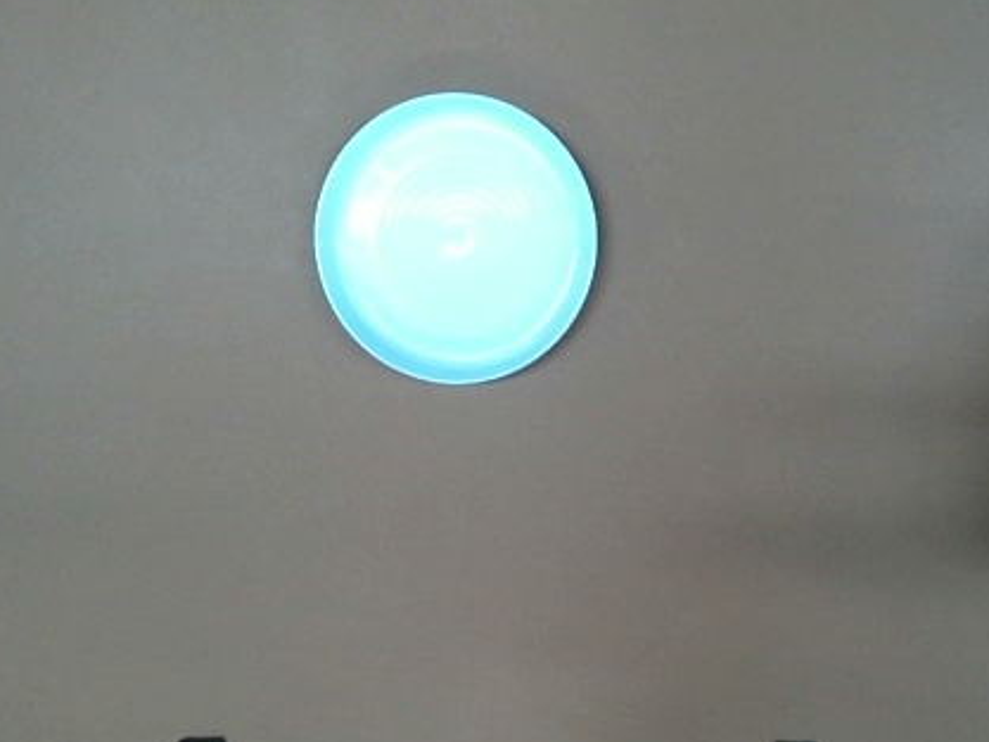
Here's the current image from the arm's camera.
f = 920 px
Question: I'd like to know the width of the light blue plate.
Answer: 18.3 centimeters.

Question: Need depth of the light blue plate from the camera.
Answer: 60.2 centimeters.

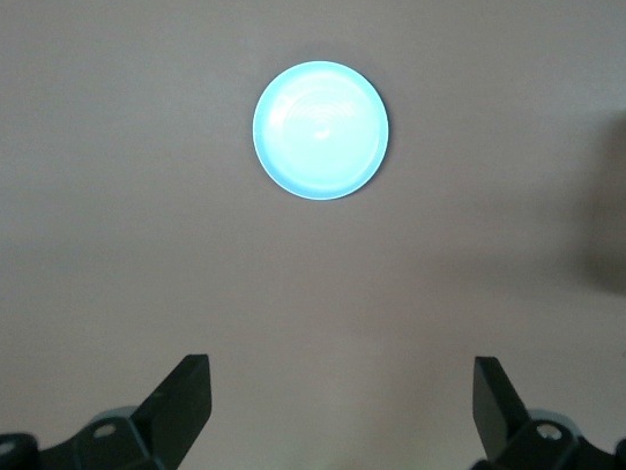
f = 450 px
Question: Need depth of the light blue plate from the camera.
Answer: 61.3 centimeters.

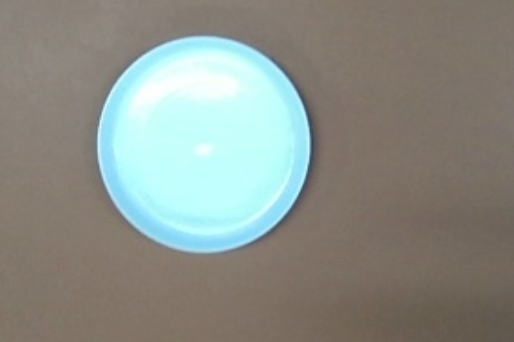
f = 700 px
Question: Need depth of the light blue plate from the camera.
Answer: 61.4 centimeters.

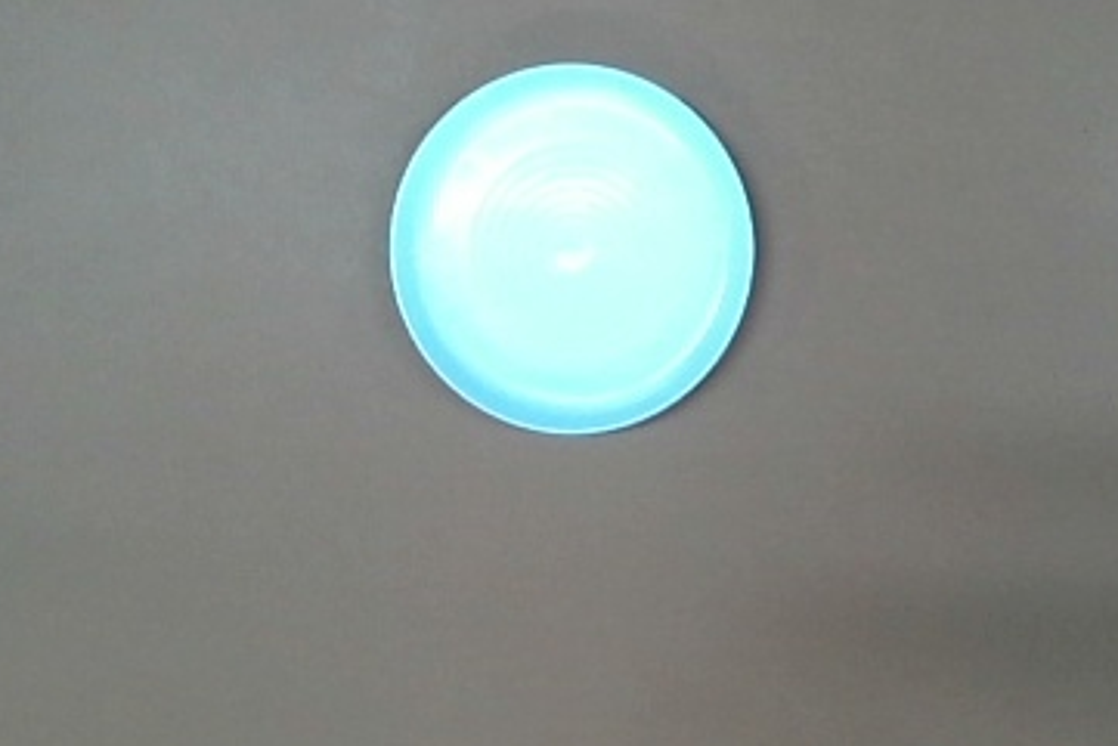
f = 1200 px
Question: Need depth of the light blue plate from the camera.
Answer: 61.4 centimeters.

